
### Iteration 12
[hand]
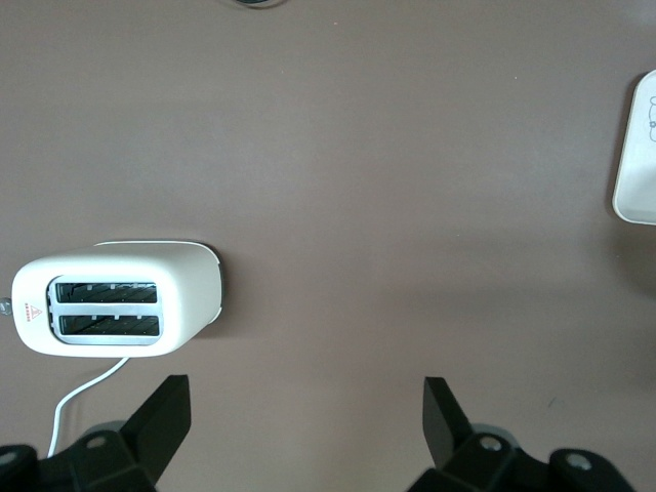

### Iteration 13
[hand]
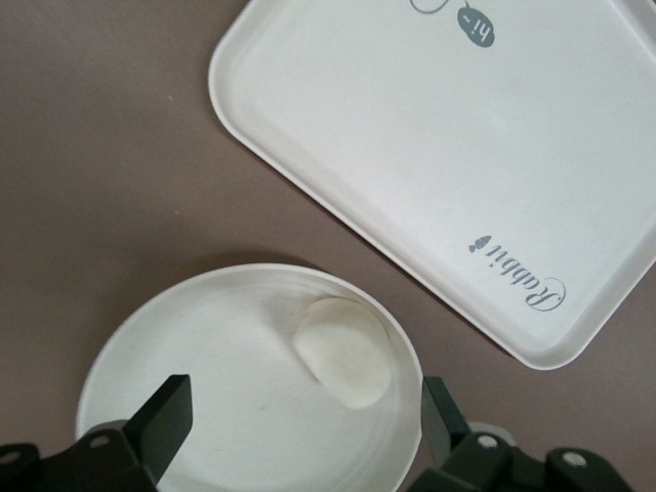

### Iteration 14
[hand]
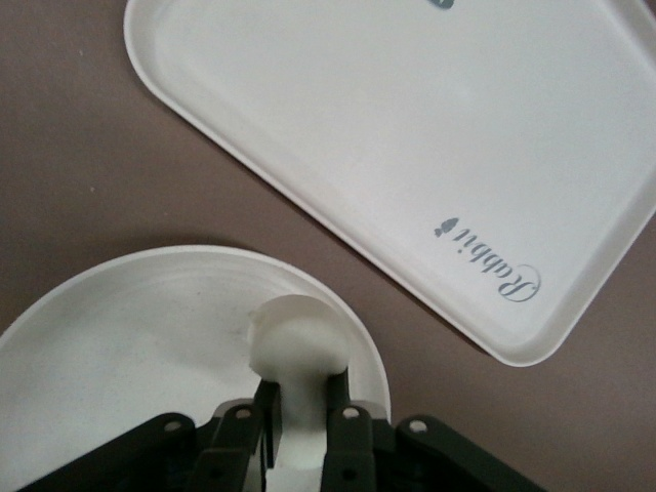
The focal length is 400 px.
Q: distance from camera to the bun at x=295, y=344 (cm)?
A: Approximately 14.6 cm
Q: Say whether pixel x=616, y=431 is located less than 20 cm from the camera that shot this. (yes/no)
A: No
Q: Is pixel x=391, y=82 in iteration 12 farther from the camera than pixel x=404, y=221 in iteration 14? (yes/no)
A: Yes
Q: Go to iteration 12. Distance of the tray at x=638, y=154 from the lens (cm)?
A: Approximately 58.3 cm
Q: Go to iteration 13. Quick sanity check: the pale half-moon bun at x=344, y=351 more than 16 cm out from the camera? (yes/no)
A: Yes
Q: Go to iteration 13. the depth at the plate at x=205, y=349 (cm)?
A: Approximately 23.5 cm
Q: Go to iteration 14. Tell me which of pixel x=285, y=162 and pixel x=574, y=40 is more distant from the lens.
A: Pixel x=574, y=40
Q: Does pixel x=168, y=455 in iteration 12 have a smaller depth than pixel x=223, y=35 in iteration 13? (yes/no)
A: Yes
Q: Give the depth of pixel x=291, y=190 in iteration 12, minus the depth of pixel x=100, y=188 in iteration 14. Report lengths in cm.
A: 42.8 cm
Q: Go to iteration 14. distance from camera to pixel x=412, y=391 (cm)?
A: Approximately 24.4 cm
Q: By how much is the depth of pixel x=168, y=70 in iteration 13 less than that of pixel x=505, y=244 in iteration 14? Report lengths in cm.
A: 3.8 cm
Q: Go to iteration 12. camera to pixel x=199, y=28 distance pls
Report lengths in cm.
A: Approximately 58.9 cm
